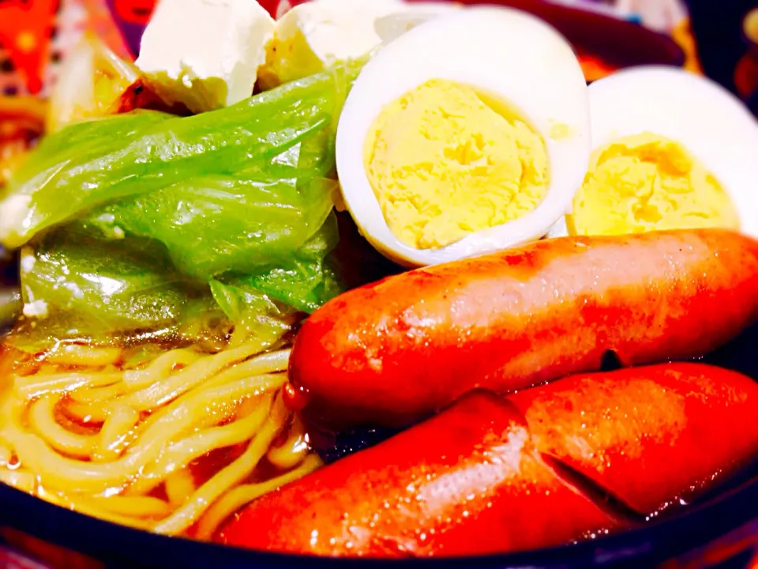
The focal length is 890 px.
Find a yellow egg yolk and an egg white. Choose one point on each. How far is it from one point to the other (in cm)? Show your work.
Yellow egg yolk: at (452, 164), depth ≈ 14.7 cm
Egg white: at (490, 70), depth ≈ 15.4 cm
Offset across the image ≈ 1.9 cm
Depth offset = 15.4 − 14.7 = 0.7 cm
Straight-line distance = √(offset across the image² + depth offset²) = √(1.9² + 0.7²) = 2.0 cm
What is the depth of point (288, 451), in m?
0.14
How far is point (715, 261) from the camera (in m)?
0.14
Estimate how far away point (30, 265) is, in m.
0.15
